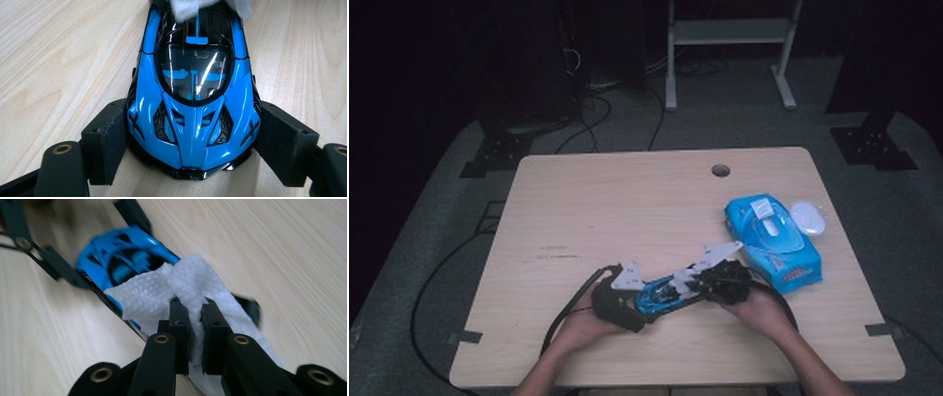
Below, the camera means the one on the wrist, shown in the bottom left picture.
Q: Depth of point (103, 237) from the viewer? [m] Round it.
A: That's 0.15 meters.
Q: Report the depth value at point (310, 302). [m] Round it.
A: Approximately 0.16 meters.
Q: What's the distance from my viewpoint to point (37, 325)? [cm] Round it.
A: The camera is 13 centimeters from point (37, 325).
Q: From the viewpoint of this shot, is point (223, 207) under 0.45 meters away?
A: Yes.
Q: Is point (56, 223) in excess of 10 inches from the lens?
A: No.
